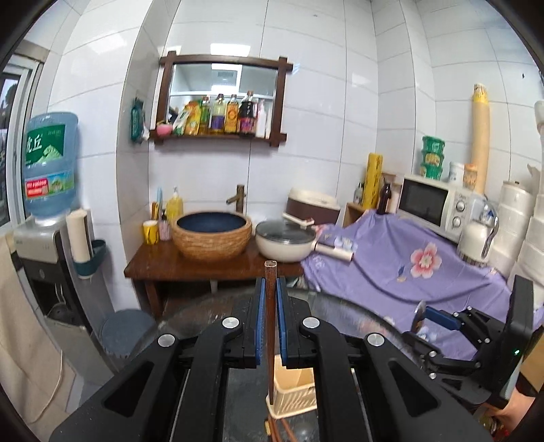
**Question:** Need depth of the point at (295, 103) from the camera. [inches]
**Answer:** The point at (295, 103) sits about 42.8 in away.

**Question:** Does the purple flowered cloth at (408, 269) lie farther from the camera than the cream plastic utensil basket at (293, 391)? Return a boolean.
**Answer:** true

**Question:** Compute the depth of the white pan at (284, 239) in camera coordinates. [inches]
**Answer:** Its depth is about 34.8 in.

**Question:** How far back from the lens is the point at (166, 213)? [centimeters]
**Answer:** That's 105.2 cm.

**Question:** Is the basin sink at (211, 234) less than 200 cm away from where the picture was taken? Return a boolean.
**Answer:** true

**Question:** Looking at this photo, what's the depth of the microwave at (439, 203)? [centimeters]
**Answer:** 75.6 cm, roughly.

